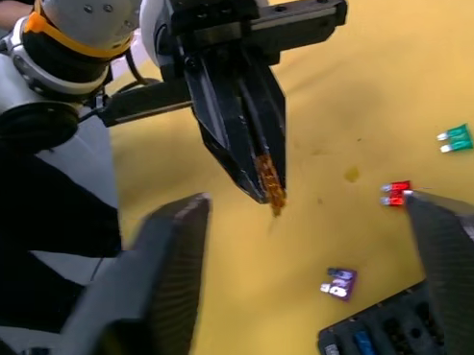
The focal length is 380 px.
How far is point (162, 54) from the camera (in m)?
0.175
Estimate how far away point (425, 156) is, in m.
0.254
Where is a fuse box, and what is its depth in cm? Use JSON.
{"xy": [390, 351], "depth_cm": 17.1}
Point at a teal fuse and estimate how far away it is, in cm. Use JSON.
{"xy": [456, 138], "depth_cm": 24.5}
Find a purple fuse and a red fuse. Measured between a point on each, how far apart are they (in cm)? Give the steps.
Purple fuse: pixel (339, 282), depth: about 22.0 cm
Red fuse: pixel (396, 194), depth: about 23.8 cm
Offset across the image: about 6.4 cm
Depth offset = 23.8 - 22.0 = 1.8 cm
Total distance = sqrt(offset across the image^2 + depth offset^2) = sqrt(6.4^2 + 1.8^2) = 6.6 cm
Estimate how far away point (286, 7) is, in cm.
16.8
